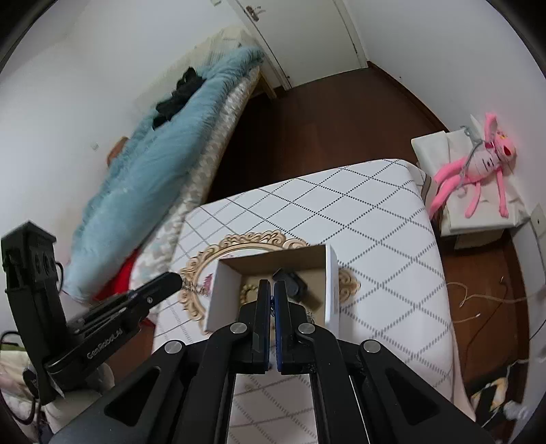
Q1. Let me know the depth of point [404, 294]. Measure in metres. Round it. Just the number.
A1. 0.24

Q2. At what distance from the camera does point [329, 81] appear (metres)? Round it. Just the number.
A2. 1.59

Q3. camera to point [236, 277] distance pls
Measure in metres. Round it. Just the number.
A3. 0.36

